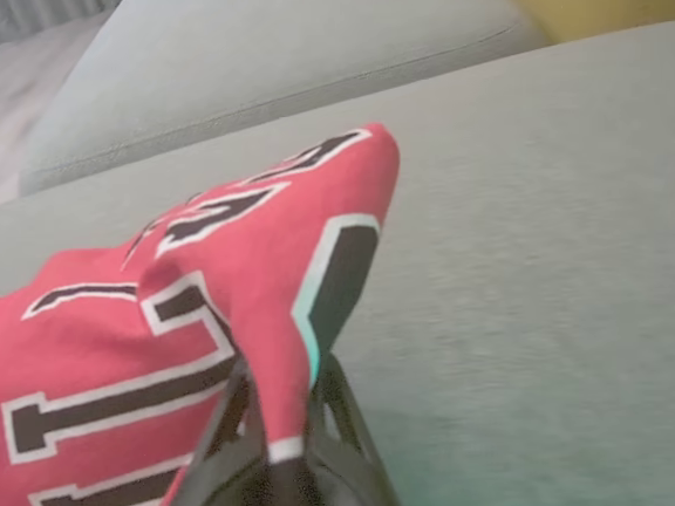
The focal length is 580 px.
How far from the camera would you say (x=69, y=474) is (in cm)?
10.3

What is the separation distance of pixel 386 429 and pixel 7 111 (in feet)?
7.704

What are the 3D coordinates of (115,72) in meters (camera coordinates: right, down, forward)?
(-0.252, -0.205, 0.660)

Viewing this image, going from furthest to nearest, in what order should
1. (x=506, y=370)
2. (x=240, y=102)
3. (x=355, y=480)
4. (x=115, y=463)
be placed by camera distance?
(x=240, y=102)
(x=506, y=370)
(x=115, y=463)
(x=355, y=480)

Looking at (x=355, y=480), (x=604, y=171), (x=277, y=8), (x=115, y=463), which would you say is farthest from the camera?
(x=277, y=8)

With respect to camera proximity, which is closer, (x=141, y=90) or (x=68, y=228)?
(x=68, y=228)

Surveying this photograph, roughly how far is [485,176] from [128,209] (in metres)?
0.186

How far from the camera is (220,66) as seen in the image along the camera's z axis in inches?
23.54

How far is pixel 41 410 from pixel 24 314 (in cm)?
2.5

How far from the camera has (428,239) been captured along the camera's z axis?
0.237 m

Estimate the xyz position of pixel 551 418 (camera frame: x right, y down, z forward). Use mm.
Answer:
(59, 46, 163)

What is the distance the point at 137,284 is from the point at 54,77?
2587 millimetres

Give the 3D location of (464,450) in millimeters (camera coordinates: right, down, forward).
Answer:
(35, 55, 159)

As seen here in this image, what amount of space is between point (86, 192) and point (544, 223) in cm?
27.0

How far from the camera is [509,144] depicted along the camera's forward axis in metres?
0.290

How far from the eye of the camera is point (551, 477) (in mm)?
150

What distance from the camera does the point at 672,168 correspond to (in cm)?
25.0

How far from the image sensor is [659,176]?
0.246m

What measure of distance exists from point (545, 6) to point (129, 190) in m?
0.466

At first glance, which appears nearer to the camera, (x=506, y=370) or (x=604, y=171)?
(x=506, y=370)

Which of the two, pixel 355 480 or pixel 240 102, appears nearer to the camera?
pixel 355 480

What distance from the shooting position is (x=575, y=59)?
37.5cm

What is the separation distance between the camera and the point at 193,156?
371 millimetres
